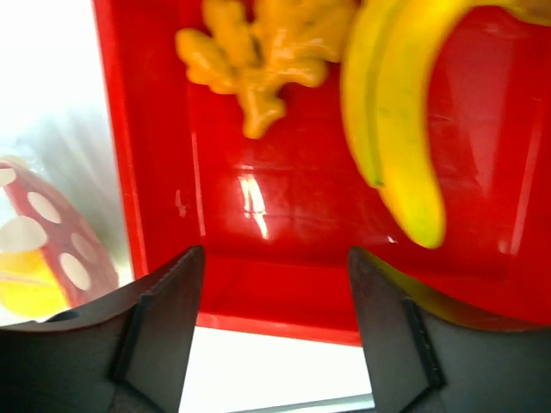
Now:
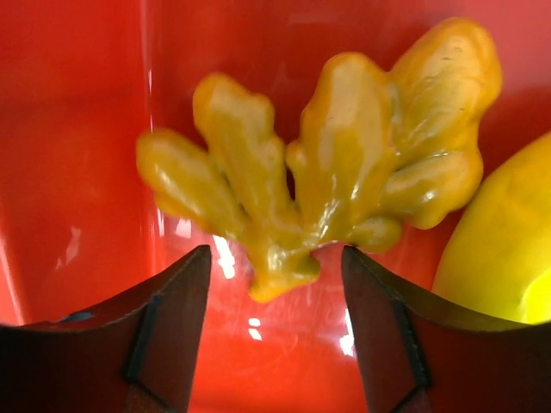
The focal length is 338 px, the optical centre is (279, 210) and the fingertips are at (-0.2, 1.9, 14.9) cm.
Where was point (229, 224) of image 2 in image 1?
[227, 80]
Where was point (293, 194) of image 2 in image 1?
[258, 53]
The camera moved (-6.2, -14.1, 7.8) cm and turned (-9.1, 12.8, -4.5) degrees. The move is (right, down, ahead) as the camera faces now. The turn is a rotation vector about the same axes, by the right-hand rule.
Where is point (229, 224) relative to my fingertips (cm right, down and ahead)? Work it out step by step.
Same point in image 1: (227, 80)
Lens distortion: small
Corrected for the turn = (227, 80) rotated by (9.1, -12.8, 4.5) degrees = (152, -5)
Shift in y = -5 - 224 = -229 px
Pixels from centre = -5 - 210 = -215 px
Depth = (focal length × move down - pixels from centre × move ahead) / shift = (338 × (-14.1) - (-215) × 7.8) / (-229) = (-4765.8 - (-1677)) / (-229) = -3088.8 / (-229) = 13.5 cm
Right of the camera = (x - centre x) × depth / focal length = (229 - 279) × 13.5 / 338 = -2.0 cm
Down from the camera = (y - centre y) × depth / focal length = (224 - 210) × 13.5 / 338 = 0.6 cm
From the fingertips = (right, down, depth) - fingertips = (-2.0, 0.6, 13.5) - (-0.2, 1.9, 14.9) = (-1.8, -1.3, -1.4) cm
If I closed now, would that point be between the fingertips? no
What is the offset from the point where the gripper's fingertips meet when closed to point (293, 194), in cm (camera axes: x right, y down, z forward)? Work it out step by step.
Same point in image 1: (258, 53)
Lens distortion: small
Corrected for the turn = (258, 53) rotated by (9.1, -12.8, 4.5) degrees = (190, -31)
Shift in y = -31 - 194 = -225 px
Pixels from centre = -31 - 210 = -241 px
Depth = (focal length × move down - pixels from centre × move ahead) / shift = (338 × (-14.1) - (-241) × 7.8) / (-225) = (-4765.8 - (-1879.8)) / (-225) = -2886 / (-225) = 12.8 cm
Right of the camera = (x - centre x) × depth / focal length = (293 - 279) × 12.8 / 338 = 0.5 cm
Down from the camera = (y - centre y) × depth / focal length = (194 - 210) × 12.8 / 338 = -0.6 cm
From the fingertips = (right, down, depth) - fingertips = (0.5, -0.6, 12.8) - (-0.2, 1.9, 14.9) = (0.7, -2.5, -2.1) cm
If I closed now, would that point be between the fingertips? no
